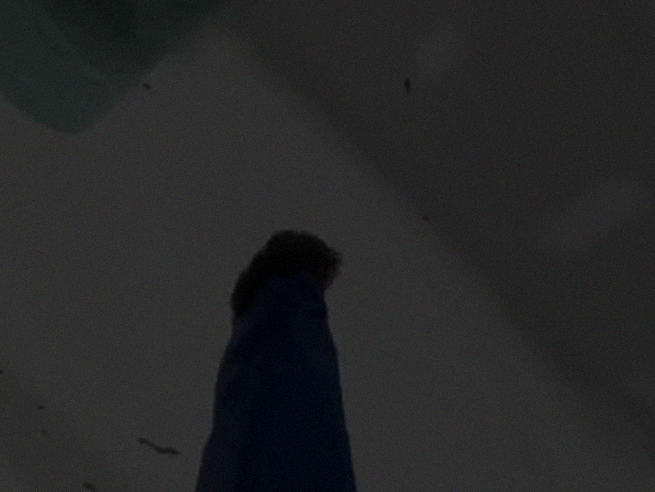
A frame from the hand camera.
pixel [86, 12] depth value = 193 millimeters
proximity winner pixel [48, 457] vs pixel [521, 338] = pixel [521, 338]
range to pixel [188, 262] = 222 millimeters
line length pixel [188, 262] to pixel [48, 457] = 86 millimeters
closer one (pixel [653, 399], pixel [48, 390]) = pixel [653, 399]
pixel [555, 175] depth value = 186 millimeters
